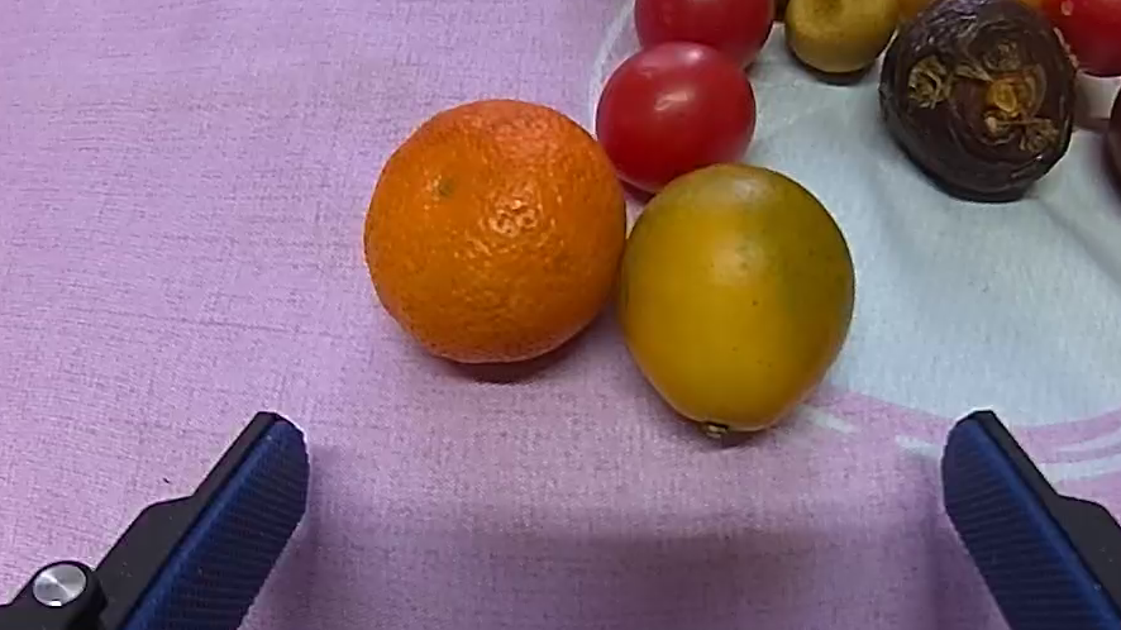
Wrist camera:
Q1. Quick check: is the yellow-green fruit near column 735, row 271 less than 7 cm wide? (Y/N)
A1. Y

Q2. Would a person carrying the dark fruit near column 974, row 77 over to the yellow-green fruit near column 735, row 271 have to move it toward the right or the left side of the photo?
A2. Left

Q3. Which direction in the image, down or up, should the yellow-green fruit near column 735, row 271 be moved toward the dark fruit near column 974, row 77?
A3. Up

